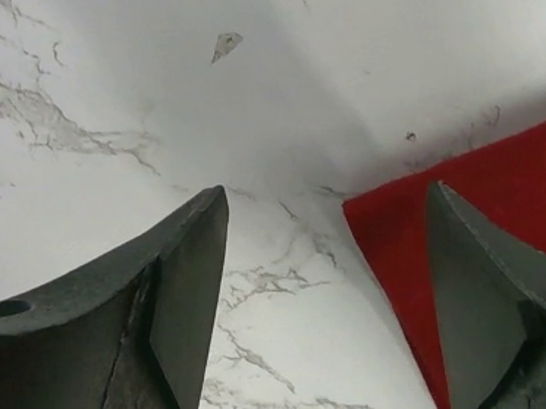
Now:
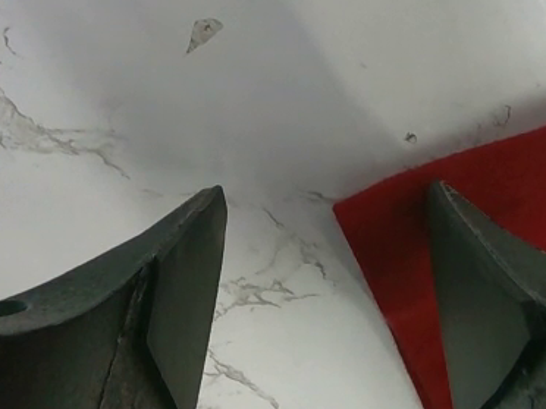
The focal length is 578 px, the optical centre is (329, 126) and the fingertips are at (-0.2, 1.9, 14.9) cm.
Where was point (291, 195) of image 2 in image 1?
[304, 190]
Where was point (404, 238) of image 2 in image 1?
[406, 229]
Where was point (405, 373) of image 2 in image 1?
[412, 358]
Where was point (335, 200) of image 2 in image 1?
[344, 194]
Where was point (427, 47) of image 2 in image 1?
[423, 54]
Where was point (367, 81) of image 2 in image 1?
[370, 86]
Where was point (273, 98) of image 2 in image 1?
[287, 103]
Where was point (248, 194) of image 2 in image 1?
[265, 188]
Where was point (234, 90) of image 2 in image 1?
[252, 95]
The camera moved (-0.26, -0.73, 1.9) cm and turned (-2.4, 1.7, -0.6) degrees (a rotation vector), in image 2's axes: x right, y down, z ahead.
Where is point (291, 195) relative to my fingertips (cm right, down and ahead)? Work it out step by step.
Same point in image 1: (304, 190)
Lens distortion: small
Corrected for the turn = (304, 190) rotated by (2.4, -1.7, 0.6) degrees = (286, 165)
Parallax in y = 165 - 195 = -30 px
Pixels from centre = 165 - 126 = 39 px
Depth = (focal length * move down - pixels from centre * move ahead) / parallax = (578 * (-0.73) - 39 * 1.9) / (-30) = (-421.94 - 74.1) / (-30) = -496.04 / (-30) = 16.5 cm
Right of the camera = (x - centre x) * depth / focal length = (291 - 329) * 16.5 / 578 = -1.1 cm
Down from the camera = (y - centre y) * depth / focal length = (195 - 126) * 16.5 / 578 = 2.0 cm
Offset = (right, down, depth) - fingertips = (-1.1, 2.0, 16.5) - (-0.2, 1.9, 14.9) = (-0.9, 0.1, 1.6) cm
Would closing now pinch that exact spot? maybe
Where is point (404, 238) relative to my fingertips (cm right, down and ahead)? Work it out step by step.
Same point in image 1: (406, 229)
Lens distortion: small
Corrected for the turn = (406, 229) rotated by (2.4, -1.7, 0.6) degrees = (387, 205)
Parallax in y = 205 - 238 = -33 px
Pixels from centre = 205 - 126 = 79 px
Depth = (focal length * move down - pixels from centre * move ahead) / parallax = (578 * (-0.73) - 79 * 1.9) / (-33) = (-421.94 - 150.1) / (-33) = -572.04 / (-33) = 17.3 cm
Right of the camera = (x - centre x) * depth / focal length = (404 - 329) * 17.3 / 578 = 2.2 cm
Down from the camera = (y - centre y) * depth / focal length = (238 - 126) * 17.3 / 578 = 3.4 cm
Offset = (right, down, depth) - fingertips = (2.2, 3.4, 17.3) - (-0.2, 1.9, 14.9) = (2.4, 1.5, 2.4) cm
Would closing now pinch that exact spot? no
